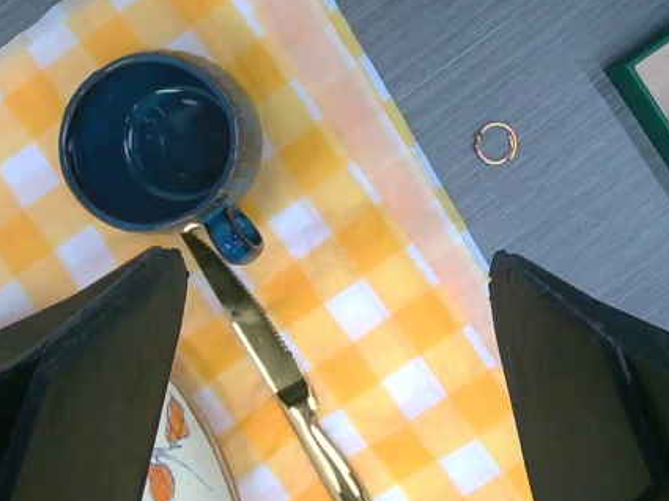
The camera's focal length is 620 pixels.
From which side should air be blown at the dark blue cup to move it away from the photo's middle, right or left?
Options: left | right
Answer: right
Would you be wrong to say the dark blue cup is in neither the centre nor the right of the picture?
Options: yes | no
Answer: no
